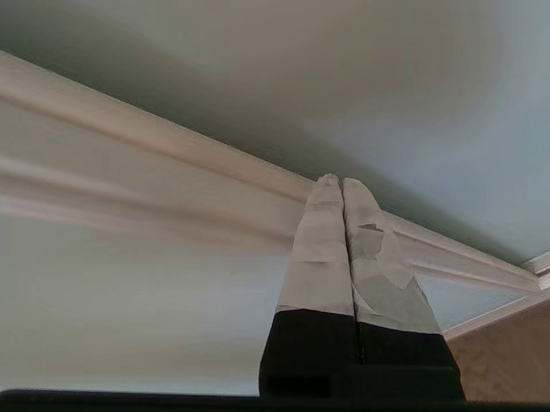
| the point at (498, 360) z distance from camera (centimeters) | 60.2 |
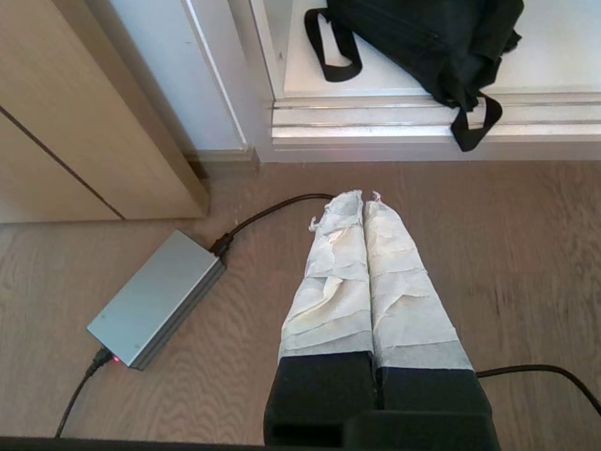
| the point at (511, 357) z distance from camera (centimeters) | 67.0 |
